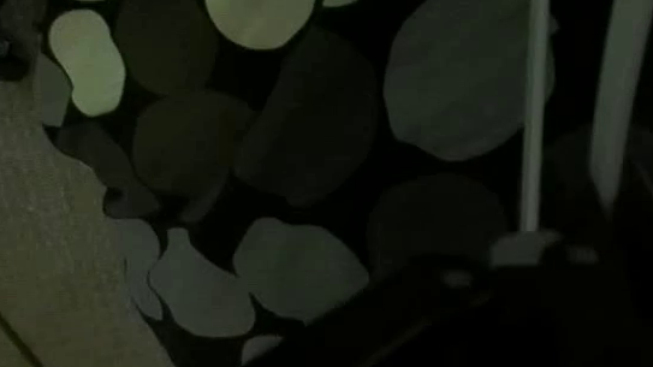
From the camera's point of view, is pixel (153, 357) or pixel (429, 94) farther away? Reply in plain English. Pixel (153, 357) sits farther back.
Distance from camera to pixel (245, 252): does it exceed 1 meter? No
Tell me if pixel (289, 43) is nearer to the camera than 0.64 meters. Yes
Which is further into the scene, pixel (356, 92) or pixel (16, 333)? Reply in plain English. Probably pixel (16, 333).
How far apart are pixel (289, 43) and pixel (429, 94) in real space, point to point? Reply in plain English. That's roughly 0.072 meters.
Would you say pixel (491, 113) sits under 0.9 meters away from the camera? Yes
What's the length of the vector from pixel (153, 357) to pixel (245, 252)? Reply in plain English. Close to 0.863 meters.
